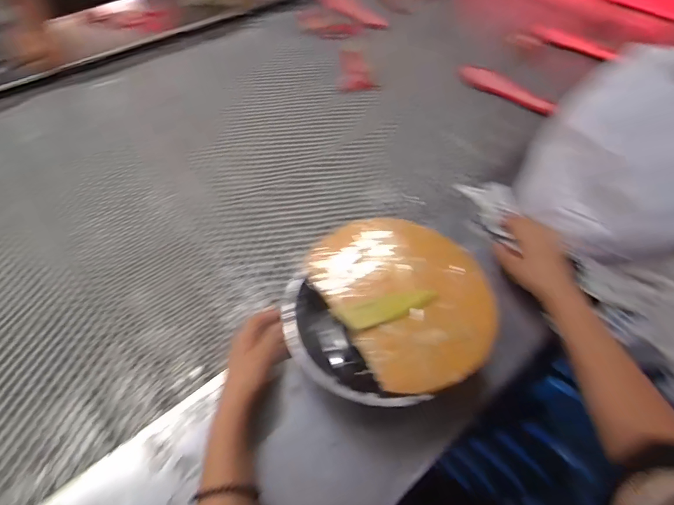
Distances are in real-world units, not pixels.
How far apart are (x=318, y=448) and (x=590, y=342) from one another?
0.357m

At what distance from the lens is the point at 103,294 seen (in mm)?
561

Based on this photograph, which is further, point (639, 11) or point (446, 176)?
point (639, 11)

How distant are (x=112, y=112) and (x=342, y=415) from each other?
0.766 meters

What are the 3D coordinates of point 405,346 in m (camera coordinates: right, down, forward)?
(0.077, 0.109, 0.445)

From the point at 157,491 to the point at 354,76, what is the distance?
833mm

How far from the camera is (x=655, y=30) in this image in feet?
3.788

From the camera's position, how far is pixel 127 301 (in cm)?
55.8

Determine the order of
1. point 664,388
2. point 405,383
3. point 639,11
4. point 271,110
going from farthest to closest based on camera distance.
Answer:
1. point 639,11
2. point 271,110
3. point 664,388
4. point 405,383

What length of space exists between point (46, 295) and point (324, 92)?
66.4cm

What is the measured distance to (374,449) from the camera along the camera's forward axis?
448mm

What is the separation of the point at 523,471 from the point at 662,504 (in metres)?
0.546

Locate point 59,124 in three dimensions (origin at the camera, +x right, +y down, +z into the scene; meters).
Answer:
(-0.559, -0.257, 0.743)

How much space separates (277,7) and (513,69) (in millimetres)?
704

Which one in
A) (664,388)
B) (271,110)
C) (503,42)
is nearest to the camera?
(664,388)

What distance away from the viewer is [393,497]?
414 mm

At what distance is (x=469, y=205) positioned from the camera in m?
0.665

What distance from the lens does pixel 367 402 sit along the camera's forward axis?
1.369ft

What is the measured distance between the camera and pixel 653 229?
54.3 centimetres

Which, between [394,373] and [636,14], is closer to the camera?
[394,373]

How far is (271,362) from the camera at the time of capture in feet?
1.445

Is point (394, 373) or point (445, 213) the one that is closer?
point (394, 373)

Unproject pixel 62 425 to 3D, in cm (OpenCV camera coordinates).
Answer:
(-34.1, 21.3, 45.7)
